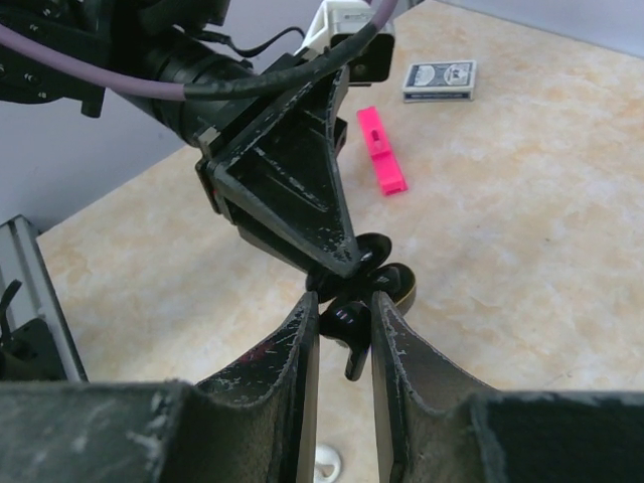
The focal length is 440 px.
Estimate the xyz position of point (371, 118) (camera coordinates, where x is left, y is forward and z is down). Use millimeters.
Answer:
(-63, 540, -153)

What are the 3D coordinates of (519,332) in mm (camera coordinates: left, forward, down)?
(-159, 335, 73)

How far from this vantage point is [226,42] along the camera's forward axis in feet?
0.898

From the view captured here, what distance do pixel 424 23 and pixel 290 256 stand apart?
0.596 meters

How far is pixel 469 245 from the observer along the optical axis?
400 millimetres

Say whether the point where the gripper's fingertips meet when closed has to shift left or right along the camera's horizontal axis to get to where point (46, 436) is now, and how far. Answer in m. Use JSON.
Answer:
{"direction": "left", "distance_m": 0.030}

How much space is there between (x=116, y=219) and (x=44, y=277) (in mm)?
101

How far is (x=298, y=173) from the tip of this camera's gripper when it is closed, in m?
0.100

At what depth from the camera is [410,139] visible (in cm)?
51.6

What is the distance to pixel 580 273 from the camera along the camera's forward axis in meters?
0.352

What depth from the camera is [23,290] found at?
20.64 inches

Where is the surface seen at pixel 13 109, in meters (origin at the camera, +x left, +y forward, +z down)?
(0.371, 0.556, -0.160)

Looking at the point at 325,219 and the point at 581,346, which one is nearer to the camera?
the point at 325,219

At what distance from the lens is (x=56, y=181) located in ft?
2.056

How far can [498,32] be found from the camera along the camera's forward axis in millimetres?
615

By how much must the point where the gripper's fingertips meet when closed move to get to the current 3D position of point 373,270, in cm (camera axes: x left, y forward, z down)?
(-1.8, 7.6, -0.7)

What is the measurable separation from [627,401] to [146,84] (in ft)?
0.742

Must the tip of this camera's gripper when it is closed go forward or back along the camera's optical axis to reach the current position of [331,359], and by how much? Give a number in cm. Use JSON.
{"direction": "back", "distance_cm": 5.9}

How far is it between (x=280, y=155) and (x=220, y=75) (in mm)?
62

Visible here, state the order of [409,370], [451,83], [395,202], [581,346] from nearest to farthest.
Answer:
1. [409,370]
2. [581,346]
3. [395,202]
4. [451,83]

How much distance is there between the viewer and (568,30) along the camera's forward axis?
58.3cm

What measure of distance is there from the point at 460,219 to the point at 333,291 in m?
0.247

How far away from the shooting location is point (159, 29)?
254mm

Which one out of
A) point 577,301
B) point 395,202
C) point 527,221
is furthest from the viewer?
point 395,202

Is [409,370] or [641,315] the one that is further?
[641,315]

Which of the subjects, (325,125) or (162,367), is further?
(162,367)

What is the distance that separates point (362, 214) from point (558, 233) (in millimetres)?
192
